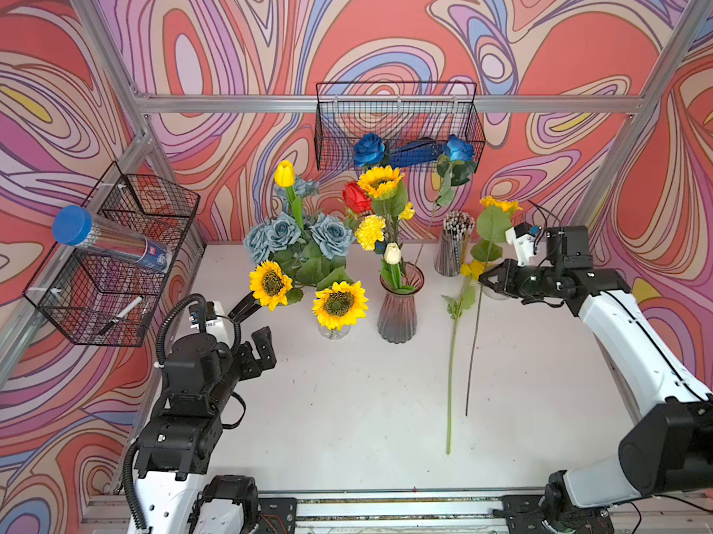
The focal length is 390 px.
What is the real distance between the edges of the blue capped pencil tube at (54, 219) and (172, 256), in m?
0.20
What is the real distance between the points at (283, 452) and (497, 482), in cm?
45.1
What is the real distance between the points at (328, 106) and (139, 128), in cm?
46.3
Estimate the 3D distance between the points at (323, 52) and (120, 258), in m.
0.60
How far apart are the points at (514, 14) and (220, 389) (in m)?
0.91
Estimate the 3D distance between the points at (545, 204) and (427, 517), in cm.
90.7
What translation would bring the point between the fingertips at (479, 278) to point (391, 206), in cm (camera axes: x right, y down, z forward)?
-19.2, -14.2, -6.1
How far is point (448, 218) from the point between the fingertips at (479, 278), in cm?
25.5
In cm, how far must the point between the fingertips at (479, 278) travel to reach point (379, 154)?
33.4
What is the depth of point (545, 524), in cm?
73.7
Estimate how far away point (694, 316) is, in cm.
78.8
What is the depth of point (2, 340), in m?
0.58
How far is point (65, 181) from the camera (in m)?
0.71
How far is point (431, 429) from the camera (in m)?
0.86
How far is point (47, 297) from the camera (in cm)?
63.0
